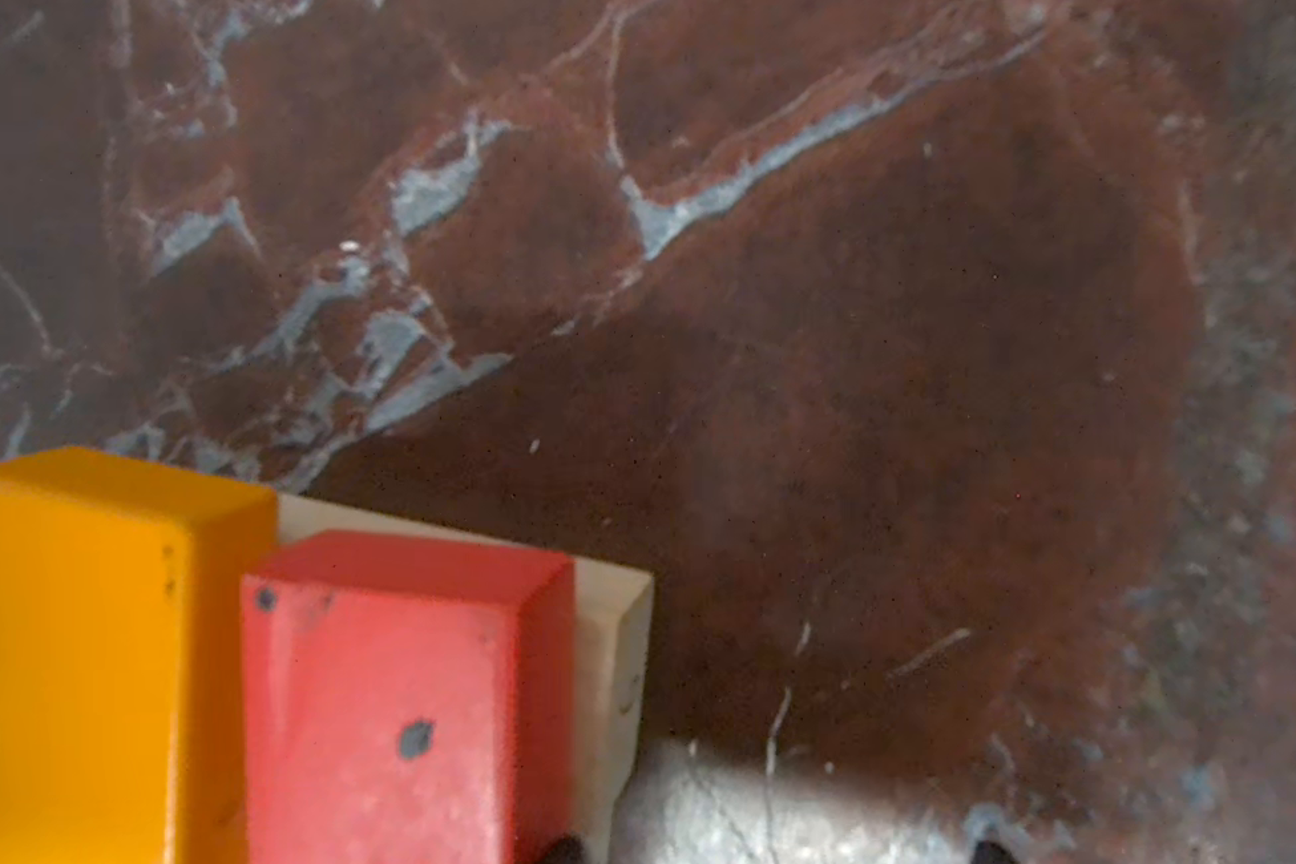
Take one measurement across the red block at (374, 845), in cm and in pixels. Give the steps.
Physical span: about 3.0 cm
Edges: (248, 847), (552, 843)
Span in the image = sqrt((552 - 248)^2 + (847 - 843)^2) = 304 px
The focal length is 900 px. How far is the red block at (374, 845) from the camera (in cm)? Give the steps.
Depth = focal length * physical span / span in the image = 900 * 3.0 / 304 = 8.9 cm
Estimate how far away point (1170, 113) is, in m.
0.095
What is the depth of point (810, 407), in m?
0.105
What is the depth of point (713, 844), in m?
0.114
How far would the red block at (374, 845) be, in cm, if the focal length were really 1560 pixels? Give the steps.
Depth = focal length * physical span / span in the image = 1560 * 3.0 / 304 = 15.4 cm
